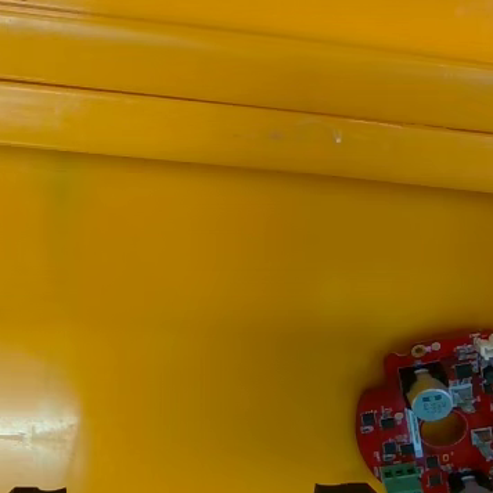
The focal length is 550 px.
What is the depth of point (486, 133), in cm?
13.9
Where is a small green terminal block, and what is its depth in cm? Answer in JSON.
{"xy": [398, 481], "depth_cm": 24.2}
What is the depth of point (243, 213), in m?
0.209
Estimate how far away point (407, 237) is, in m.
0.216
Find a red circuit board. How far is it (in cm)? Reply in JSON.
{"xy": [384, 425], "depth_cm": 23.9}
